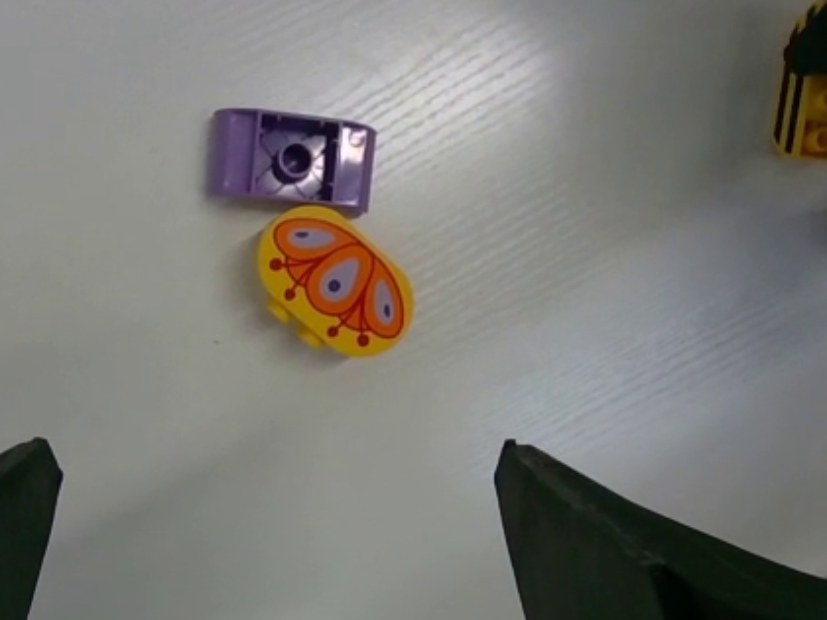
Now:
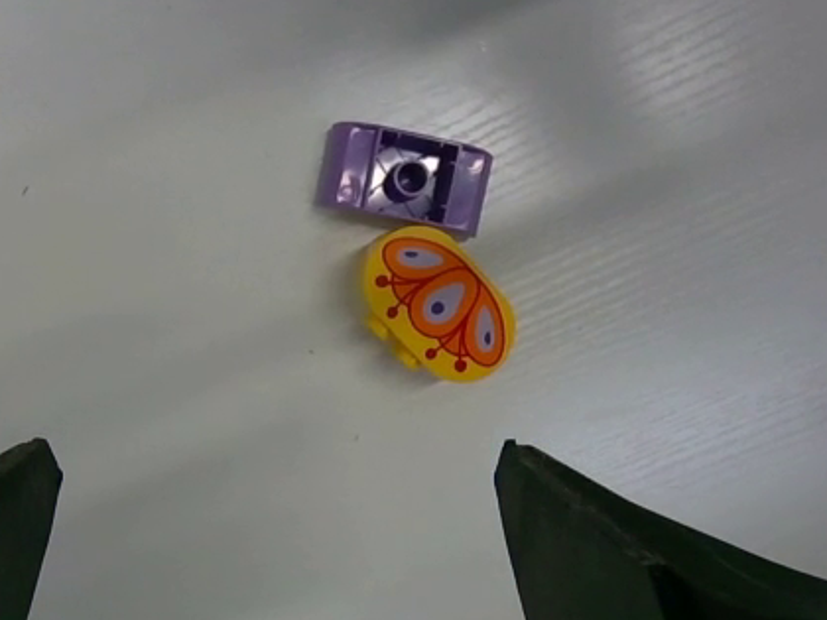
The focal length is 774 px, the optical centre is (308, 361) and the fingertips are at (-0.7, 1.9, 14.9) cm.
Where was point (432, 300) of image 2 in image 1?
[328, 278]
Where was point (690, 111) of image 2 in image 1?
[541, 83]
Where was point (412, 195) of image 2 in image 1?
[299, 176]
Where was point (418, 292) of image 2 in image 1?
[313, 271]
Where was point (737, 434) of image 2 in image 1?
[640, 380]
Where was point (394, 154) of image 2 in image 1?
[278, 137]
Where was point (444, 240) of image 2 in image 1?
[334, 217]
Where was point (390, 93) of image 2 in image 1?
[267, 77]
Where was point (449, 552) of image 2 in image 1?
[395, 545]
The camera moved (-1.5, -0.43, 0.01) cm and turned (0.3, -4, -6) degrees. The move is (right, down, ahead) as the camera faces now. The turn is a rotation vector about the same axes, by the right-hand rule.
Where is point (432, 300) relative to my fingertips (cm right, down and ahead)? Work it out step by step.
In image 1: (328, 278)
Lens distortion: small
With the camera's turn undone = (328, 278) rotated by (-0.3, 4, 6) degrees = (391, 287)
Shift in x = 391 − 432 = -41 px
Pixels from centre = 391 − 308 = 83 px
Depth = (focal length × move right − pixels from centre × move ahead) / shift = (774 × (-1.5) − 83 × 0.01) / (-41) = (-1161 − 0.83) / (-41) = -1161.83 / (-41) = 28.3 cm
Right of the camera = (x − centre x) × depth / focal length = (432 − 308) × 28.3 / 774 = 4.5 cm
Down from the camera = (y − centre y) × depth / focal length = (300 − 361) × 28.3 / 774 = -2.2 cm
Offset = (right, down, depth) − fingertips = (4.5, -2.2, 28.3) − (-0.7, 1.9, 14.9) = (5.2, -4.1, 13.4) cm
Between the fingers? no
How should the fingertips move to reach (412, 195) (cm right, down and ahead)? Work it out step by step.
In image 1: (299, 176)
Lens distortion: small
With the camera's turn undone = (299, 176) rotated by (-0.3, 4, 6) degrees = (372, 183)
Shift in x = 372 − 412 = -40 px
Pixels from centre = 372 − 308 = 64 px
Depth = (focal length × move right − pixels from centre × move ahead) / shift = (774 × (-1.5) − 64 × 0.01) / (-40) = (-1161 − 0.64) / (-40) = -1161.64 / (-40) = 29.0 cm
Right of the camera = (x − centre x) × depth / focal length = (412 − 308) × 29.0 / 774 = 3.9 cm
Down from the camera = (y − centre y) × depth / focal length = (195 − 361) × 29.0 / 774 = -6.2 cm
Offset = (right, down, depth) − fingertips = (3.9, -6.2, 29.0) − (-0.7, 1.9, 14.9) = (4.6, -8.1, 14.1) cm
Between the fingers? no
